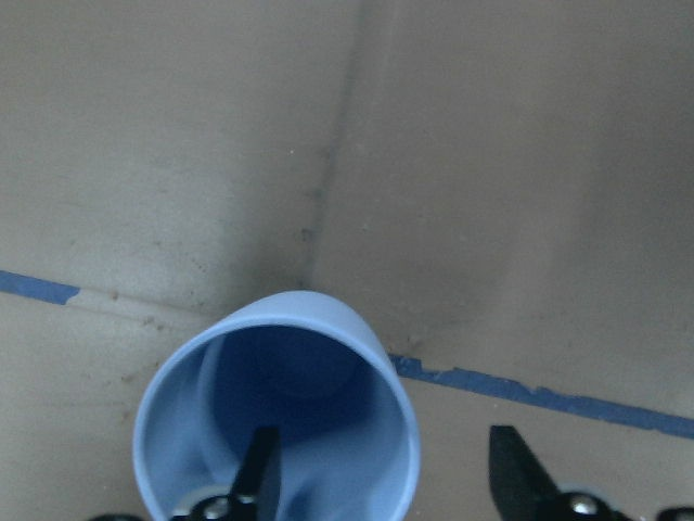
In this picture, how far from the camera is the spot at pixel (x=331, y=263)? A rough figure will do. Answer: Roughly 234 mm.
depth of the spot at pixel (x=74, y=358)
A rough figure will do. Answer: Roughly 241 mm.
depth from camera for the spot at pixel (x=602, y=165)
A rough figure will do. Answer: Roughly 228 mm.
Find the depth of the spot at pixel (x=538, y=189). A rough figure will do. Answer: Roughly 229 mm.
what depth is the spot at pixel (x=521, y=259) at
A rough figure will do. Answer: Roughly 233 mm.
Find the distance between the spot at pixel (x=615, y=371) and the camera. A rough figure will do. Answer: Roughly 239 mm.
